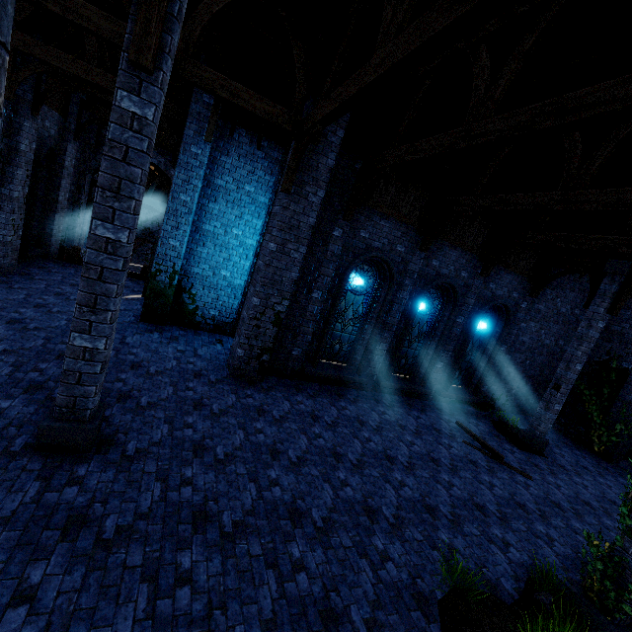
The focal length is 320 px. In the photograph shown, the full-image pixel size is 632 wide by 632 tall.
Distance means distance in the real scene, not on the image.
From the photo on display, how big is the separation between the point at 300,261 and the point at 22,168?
9.80m

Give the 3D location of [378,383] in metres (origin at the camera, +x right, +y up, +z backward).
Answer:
(2.25, -2.43, -11.35)

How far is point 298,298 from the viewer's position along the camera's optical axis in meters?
9.62

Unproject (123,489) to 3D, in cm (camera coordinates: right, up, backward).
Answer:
(-280, -253, -461)

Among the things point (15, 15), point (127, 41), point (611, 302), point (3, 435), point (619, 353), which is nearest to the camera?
point (127, 41)

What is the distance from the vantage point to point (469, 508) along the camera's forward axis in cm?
691

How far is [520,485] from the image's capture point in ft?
28.4

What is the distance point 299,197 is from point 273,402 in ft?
17.9

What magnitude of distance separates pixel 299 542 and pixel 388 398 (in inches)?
295

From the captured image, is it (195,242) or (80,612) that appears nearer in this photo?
(80,612)

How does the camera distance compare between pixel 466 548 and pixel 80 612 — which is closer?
pixel 80 612

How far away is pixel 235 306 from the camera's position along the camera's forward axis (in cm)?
1205

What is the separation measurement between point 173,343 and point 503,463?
35.4ft

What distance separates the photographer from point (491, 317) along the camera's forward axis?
13.3m

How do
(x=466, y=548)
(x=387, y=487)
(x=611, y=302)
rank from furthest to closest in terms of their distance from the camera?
(x=611, y=302) → (x=387, y=487) → (x=466, y=548)

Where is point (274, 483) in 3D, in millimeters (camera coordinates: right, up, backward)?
(-756, -3017, -5695)

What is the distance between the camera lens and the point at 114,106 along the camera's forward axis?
13.0 feet

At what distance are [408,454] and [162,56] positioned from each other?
30.0ft

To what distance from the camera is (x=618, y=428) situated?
12.8m

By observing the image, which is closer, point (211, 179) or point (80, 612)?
point (80, 612)

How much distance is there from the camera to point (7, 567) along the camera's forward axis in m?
3.31

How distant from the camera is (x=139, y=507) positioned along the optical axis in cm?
443

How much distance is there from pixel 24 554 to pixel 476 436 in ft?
36.7
